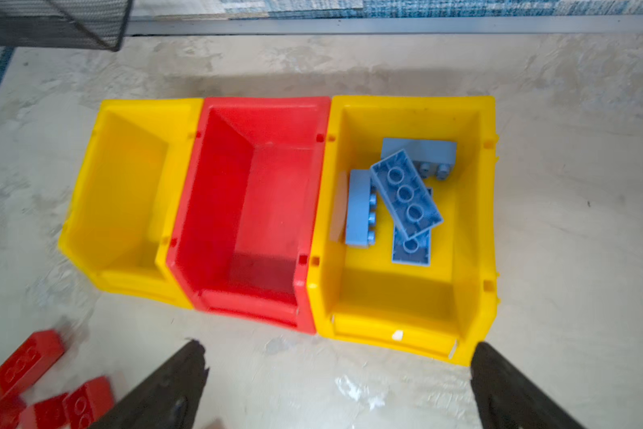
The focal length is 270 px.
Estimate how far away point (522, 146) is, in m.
0.256
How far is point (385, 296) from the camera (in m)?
0.250
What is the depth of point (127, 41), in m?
0.406
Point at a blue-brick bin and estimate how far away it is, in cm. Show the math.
Position in the image: (467, 228)
Edges: (401, 350), (402, 97)
Size in pixels = √((402 − 401)² + (350 − 97)²) = 253 px
Real size ≈ 18.0 cm
Depth = focal length × real size ÷ size in pixels = 270 × 18.0 ÷ 253 = 19.2 cm
